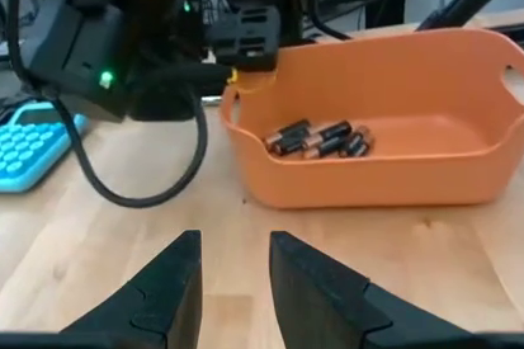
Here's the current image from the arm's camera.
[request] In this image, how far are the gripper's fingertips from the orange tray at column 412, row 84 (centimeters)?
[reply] about 31.2 cm
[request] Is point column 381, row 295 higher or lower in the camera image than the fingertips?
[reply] lower
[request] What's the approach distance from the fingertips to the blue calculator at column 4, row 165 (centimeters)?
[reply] about 28.6 cm
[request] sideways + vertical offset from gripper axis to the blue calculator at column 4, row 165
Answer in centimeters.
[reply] left by 21.1 cm / down by 7.3 cm
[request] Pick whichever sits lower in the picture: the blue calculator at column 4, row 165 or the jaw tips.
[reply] the jaw tips
